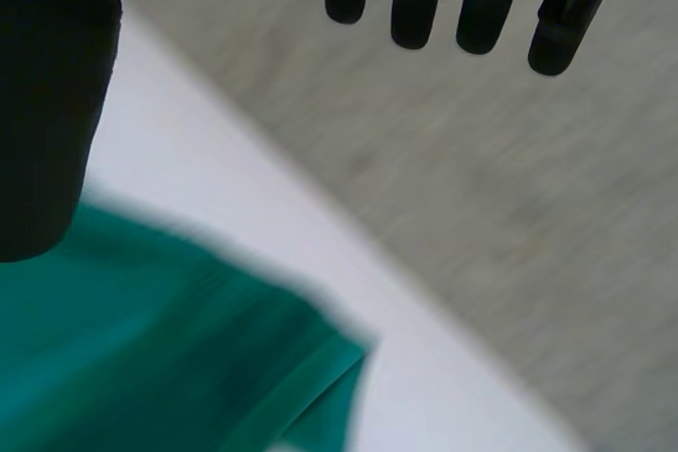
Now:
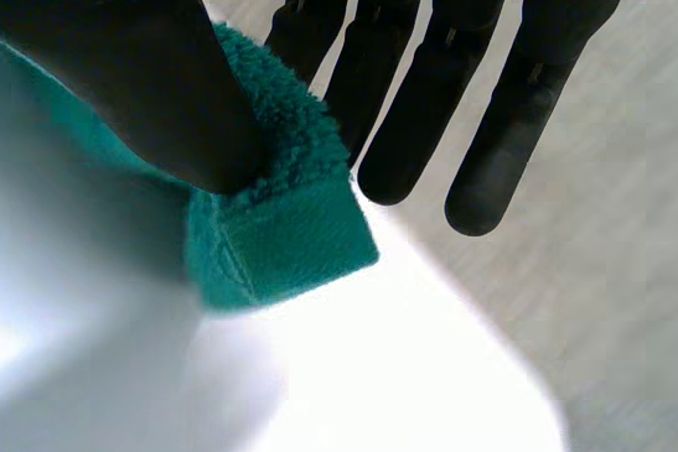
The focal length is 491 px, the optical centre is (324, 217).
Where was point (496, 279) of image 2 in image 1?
[509, 324]
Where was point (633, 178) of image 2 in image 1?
[638, 216]
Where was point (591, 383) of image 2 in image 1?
[618, 424]
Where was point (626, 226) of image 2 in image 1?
[635, 263]
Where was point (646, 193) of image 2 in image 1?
[652, 229]
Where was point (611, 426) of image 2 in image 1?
out of view
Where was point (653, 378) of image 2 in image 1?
out of view
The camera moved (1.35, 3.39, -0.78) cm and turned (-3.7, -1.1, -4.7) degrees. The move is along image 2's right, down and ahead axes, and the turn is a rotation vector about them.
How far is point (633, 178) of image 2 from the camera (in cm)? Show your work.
Same point in image 1: (638, 216)
Lens distortion: small
Corrected for the turn = (638, 216) rotated by (3.7, 1.1, 4.7) degrees = (652, 211)
Shift in y = 211 − 178 = 33 px
Pixels from centre = 211 − 217 = -6 px
Depth = (focal length × move down − pixels from centre × move ahead) ÷ shift = (491 × 3.39 − (-6) × (-0.78)) ÷ 33 = (1664.49 − 4.68) ÷ 33 = 1659.81 ÷ 33 = 50.3 cm
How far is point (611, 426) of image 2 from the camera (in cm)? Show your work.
Same point in image 1: out of view, so can't triangulate
Depth ≈ 57.3 cm
